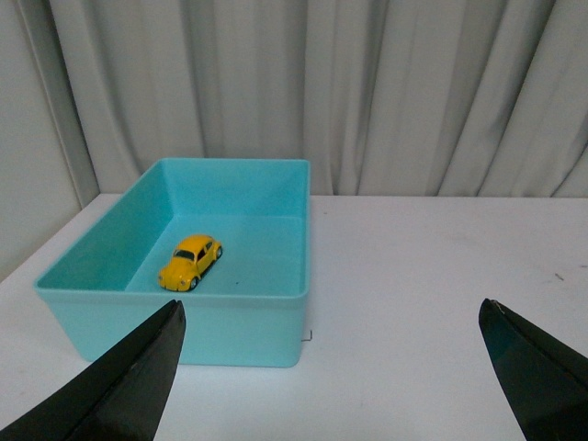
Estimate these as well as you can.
the whole toy at 197,252 along-axis offset from fingertips - 30 cm.
the whole toy at 197,252 horizontal offset from tool tip - Left 13 cm.
